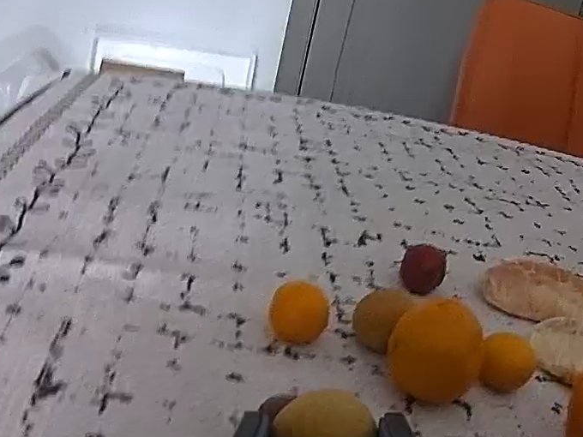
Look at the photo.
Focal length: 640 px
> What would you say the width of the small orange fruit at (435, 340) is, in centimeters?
About 3.5 cm.
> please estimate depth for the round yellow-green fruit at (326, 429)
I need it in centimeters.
About 14.6 cm.
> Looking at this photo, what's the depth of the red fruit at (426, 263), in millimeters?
About 307 mm.
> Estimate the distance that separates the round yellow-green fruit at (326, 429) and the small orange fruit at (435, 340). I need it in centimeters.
About 9.2 cm.
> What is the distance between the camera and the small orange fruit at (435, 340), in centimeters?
About 22.8 cm.
